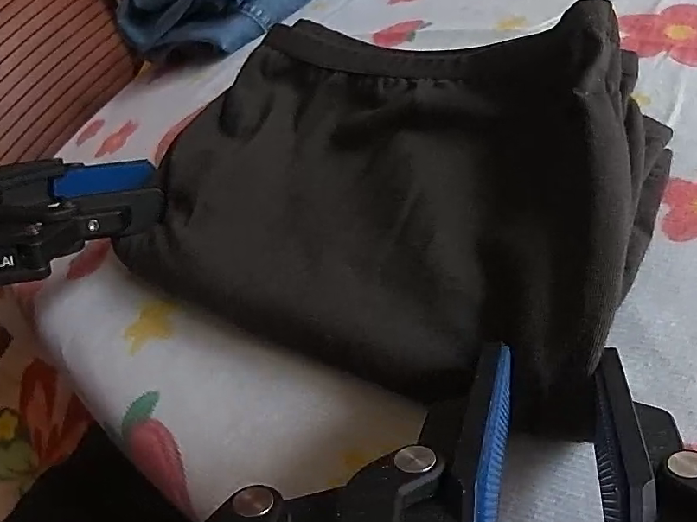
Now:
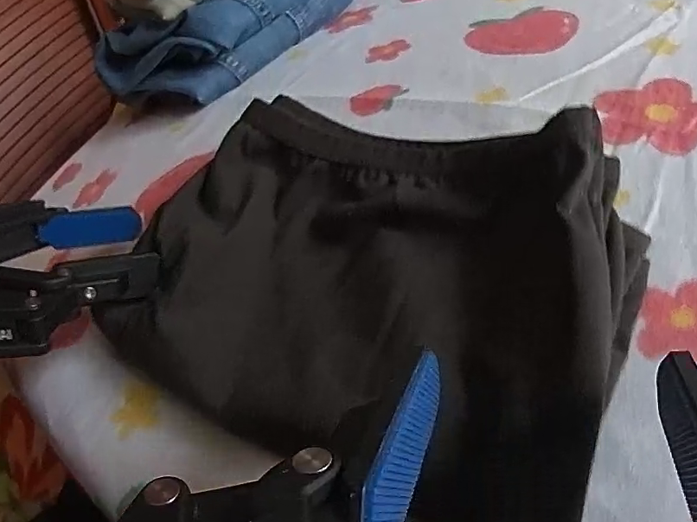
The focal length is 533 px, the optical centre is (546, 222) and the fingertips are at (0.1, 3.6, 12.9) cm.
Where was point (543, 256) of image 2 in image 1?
[560, 145]
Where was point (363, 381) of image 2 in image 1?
[378, 269]
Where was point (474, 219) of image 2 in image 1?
[492, 117]
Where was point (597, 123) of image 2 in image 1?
[613, 19]
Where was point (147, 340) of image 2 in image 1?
[162, 258]
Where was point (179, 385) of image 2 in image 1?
[192, 293]
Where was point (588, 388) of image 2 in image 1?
[608, 259]
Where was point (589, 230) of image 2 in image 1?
[607, 112]
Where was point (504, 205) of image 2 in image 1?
[522, 100]
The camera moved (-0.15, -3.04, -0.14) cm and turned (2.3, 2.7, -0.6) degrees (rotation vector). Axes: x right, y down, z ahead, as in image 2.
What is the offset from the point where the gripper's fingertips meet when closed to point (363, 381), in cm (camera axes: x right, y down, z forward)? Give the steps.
Same point in image 1: (378, 269)
Lens distortion: too large to triangulate
Estimated depth ≈ 15.7 cm
Right of the camera ≈ -5.8 cm
Down from the camera ≈ 5.1 cm
From the fingertips = (right, down, depth) − fingertips = (-5.8, 5.1, 15.7) − (0.1, 3.6, 12.9) = (-5.9, 1.5, 2.8) cm
Is that point where the fingertips would close? no
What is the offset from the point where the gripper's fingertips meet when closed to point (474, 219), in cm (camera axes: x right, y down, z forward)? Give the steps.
Same point in image 1: (492, 117)
Lens distortion: small
Corrected for the turn = (492, 117) rotated by (-2.3, -2.7, 0.6) degrees = (468, 138)
Parallax in y = 138 − 219 = -81 px
Pixels from centre = 138 − 222 = -84 px
Depth = (focal length × move down − pixels from centre × move ahead) / parallax = (533 × (-3.04) − (-84) × (-0.14)) / (-81) = (-1620.32 − 11.76) / (-81) = -1632.08 / (-81) = 20.1 cm
Right of the camera = (x − centre x) × depth / focal length = (474 − 546) × 20.1 / 533 = -2.7 cm
Down from the camera = (y − centre y) × depth / focal length = (219 − 222) × 20.1 / 533 = -0.1 cm
From the fingertips = (right, down, depth) − fingertips = (-2.7, -0.1, 20.1) − (0.1, 3.6, 12.9) = (-2.8, -3.7, 7.2) cm
Is that point where the fingertips would close? no
